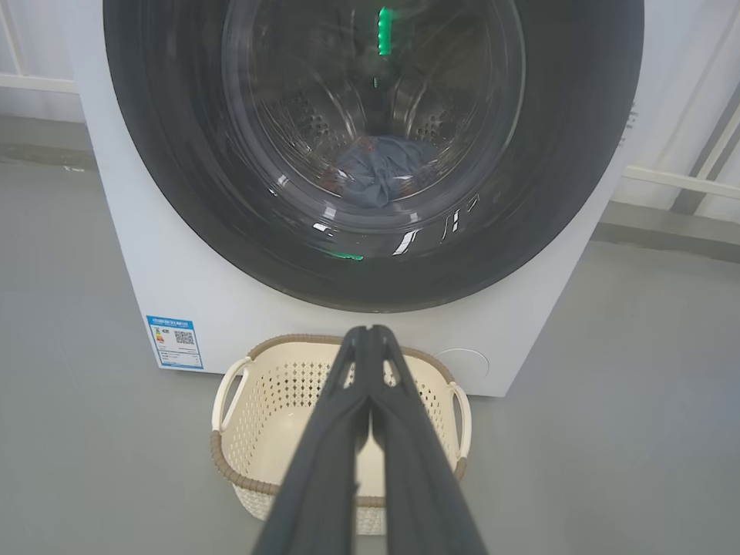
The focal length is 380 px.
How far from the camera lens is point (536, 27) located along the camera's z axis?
320 millimetres

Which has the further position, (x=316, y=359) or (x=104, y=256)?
(x=104, y=256)

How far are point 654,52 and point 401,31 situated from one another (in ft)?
0.826

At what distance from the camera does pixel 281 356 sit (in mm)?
550

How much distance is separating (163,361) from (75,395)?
13.3 cm

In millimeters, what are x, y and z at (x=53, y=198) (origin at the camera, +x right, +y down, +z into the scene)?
(-821, -205, 963)

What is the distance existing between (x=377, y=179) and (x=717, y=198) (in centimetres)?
160.5

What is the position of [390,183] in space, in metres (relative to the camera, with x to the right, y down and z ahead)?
(0.029, -0.127, 0.505)

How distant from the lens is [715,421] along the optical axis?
0.676m

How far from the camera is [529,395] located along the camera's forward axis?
683 millimetres

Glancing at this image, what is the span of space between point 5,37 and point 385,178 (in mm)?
1281

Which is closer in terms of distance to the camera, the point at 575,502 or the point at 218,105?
the point at 218,105

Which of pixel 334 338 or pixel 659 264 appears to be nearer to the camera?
pixel 334 338

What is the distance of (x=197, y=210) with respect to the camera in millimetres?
417

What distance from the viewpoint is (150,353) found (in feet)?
2.155

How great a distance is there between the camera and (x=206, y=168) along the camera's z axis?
15.72 inches

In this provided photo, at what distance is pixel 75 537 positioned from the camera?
1.406 ft
